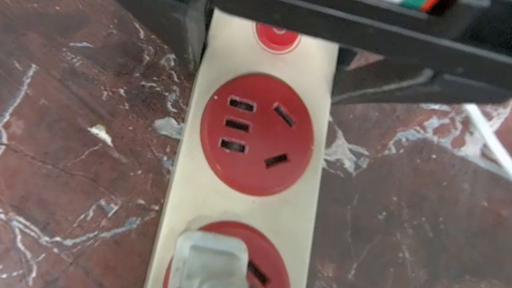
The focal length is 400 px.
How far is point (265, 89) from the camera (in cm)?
12.5
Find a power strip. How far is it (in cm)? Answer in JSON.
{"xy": [203, 202], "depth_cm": 11.4}
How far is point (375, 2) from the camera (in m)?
0.070
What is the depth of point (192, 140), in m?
0.121
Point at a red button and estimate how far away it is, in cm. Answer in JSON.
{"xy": [271, 41], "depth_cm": 13.6}
